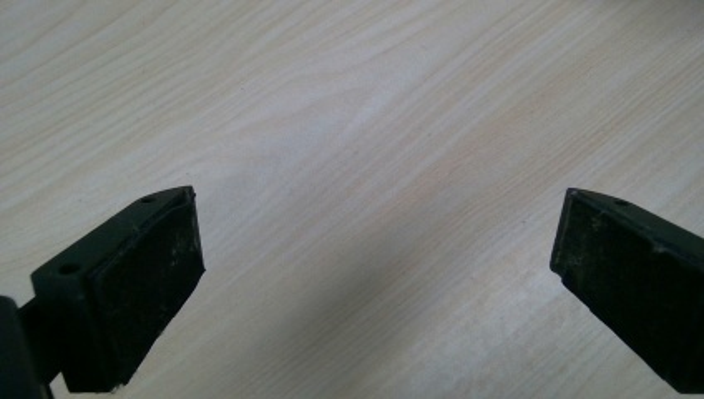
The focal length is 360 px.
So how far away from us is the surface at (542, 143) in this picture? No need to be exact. 18 cm
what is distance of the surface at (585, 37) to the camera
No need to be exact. 19 cm
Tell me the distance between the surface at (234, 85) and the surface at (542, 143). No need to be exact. 16 cm
